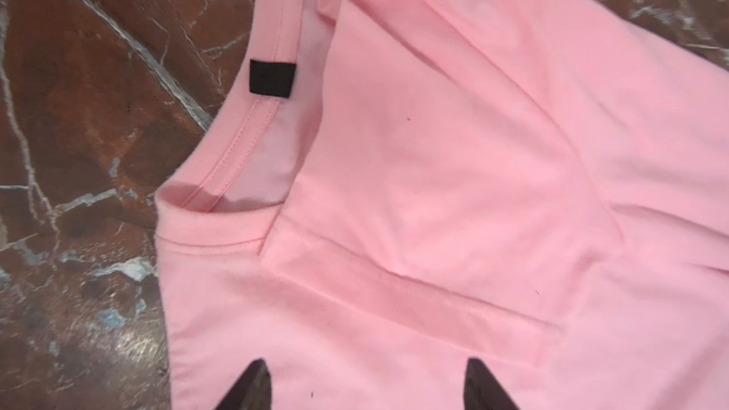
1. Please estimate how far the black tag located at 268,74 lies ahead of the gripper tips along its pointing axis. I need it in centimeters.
~11.9 centimeters.
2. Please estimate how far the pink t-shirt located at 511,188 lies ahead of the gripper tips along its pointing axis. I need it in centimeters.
~12.1 centimeters.
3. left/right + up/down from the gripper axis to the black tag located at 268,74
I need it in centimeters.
Left 4.4 centimeters / up 4.4 centimeters.
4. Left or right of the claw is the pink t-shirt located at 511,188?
Right.
